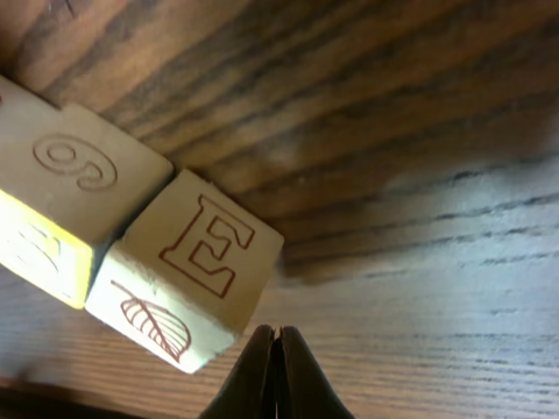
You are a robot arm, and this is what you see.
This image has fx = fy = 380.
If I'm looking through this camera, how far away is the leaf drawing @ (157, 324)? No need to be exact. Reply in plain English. It's about 8 cm away.
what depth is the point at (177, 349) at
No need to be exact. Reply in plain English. I'd say 8 cm.
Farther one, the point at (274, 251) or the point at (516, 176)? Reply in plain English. The point at (274, 251), it's more distant.
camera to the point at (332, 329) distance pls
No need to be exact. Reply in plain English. 12 cm, roughly.
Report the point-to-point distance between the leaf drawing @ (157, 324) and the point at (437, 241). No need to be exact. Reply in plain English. Roughly 6 cm.
